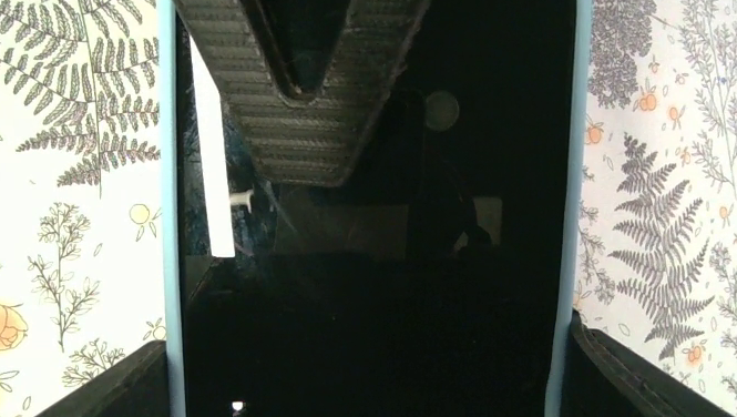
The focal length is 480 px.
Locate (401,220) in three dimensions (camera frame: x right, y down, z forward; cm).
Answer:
(0.6, 0.2, 8.7)

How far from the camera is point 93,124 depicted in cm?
19.4

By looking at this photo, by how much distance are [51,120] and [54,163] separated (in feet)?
0.057

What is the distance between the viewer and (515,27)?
0.268 ft

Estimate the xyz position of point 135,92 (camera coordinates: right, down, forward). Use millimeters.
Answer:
(-100, -50, 200)

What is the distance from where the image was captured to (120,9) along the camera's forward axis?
0.197 metres

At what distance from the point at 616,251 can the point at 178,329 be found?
0.301 meters

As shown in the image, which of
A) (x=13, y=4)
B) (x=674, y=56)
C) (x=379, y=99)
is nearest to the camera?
(x=379, y=99)

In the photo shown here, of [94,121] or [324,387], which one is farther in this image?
[94,121]

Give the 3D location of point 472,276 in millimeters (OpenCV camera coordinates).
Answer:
(19, 12, 88)

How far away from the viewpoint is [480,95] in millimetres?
84

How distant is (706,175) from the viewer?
1.148ft

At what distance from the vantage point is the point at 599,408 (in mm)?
64

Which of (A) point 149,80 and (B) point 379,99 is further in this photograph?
(A) point 149,80

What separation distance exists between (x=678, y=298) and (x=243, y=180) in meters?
0.355

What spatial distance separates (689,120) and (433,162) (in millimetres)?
344

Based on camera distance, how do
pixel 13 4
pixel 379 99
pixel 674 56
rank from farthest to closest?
pixel 674 56 → pixel 13 4 → pixel 379 99

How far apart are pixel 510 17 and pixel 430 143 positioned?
0.026 meters

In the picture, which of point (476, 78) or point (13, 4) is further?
point (13, 4)

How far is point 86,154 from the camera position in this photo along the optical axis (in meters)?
0.193

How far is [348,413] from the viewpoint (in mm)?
90

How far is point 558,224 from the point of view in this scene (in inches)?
3.39

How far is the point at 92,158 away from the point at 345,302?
0.158m
